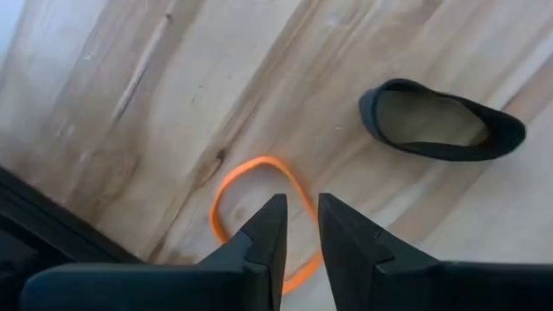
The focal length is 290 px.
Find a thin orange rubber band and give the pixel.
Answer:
(251,204)

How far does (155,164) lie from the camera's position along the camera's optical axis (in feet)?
0.445

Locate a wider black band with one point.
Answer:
(441,120)

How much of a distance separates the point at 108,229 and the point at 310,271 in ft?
0.346

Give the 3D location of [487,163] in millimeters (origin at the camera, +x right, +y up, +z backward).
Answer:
(91, -3, -121)

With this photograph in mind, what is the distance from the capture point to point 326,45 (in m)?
0.116

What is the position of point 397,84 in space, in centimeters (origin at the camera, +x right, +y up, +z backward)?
(4.6, 2.7, -11.0)

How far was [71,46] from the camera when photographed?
12.6 cm

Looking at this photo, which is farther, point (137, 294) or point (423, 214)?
point (423, 214)

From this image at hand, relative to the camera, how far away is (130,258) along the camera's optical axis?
14.6cm

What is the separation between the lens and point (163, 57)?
123 mm

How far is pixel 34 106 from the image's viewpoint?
134 mm

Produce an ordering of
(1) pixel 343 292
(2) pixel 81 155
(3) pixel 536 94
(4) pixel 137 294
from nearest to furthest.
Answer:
1. (4) pixel 137 294
2. (1) pixel 343 292
3. (3) pixel 536 94
4. (2) pixel 81 155

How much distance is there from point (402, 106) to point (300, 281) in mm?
95

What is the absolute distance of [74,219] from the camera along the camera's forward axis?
14.3 centimetres

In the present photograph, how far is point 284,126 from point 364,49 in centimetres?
4.5

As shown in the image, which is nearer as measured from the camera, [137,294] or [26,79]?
[137,294]

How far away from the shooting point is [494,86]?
114 mm

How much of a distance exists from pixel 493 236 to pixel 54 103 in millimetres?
212
